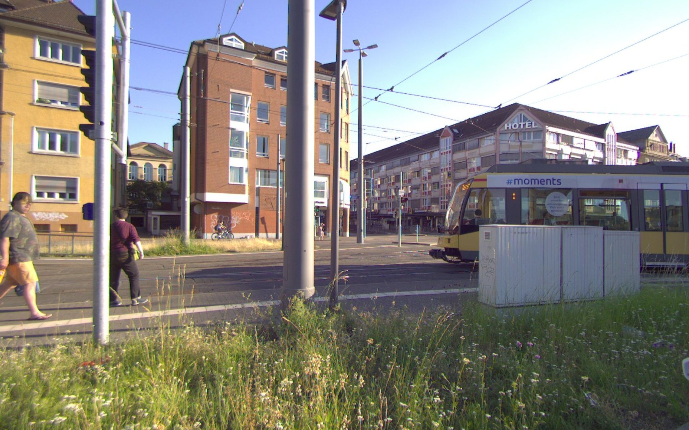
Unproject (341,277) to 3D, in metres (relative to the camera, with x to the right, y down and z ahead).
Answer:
(-0.08, 1.48, 8.91)

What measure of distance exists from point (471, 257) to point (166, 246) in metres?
14.9

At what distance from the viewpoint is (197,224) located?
36080 mm

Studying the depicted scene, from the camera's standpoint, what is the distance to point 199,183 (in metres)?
33.1

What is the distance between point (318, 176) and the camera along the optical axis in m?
38.7

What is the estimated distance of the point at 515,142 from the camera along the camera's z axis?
57.1 meters

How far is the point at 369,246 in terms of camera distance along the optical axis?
20.2 metres

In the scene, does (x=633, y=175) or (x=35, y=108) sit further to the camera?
(x=35, y=108)

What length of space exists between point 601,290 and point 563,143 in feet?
207

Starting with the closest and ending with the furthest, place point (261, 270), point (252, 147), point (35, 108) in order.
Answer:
point (261, 270)
point (35, 108)
point (252, 147)

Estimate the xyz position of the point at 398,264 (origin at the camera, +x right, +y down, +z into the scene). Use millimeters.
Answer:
(1760, 1561, 11870)

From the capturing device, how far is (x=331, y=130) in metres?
5.28

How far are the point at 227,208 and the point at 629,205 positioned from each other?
1196 inches

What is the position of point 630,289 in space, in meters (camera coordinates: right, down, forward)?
(3.97, 1.00, 5.06)

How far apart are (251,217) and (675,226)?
30.9 metres

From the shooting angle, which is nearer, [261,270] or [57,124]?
[261,270]

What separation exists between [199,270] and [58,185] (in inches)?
962

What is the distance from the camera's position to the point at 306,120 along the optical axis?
448cm

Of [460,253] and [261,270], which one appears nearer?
[261,270]

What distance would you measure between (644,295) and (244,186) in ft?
107

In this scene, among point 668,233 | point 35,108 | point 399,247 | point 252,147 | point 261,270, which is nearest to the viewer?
point 261,270

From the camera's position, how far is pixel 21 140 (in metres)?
25.9

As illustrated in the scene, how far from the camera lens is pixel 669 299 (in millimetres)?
4982
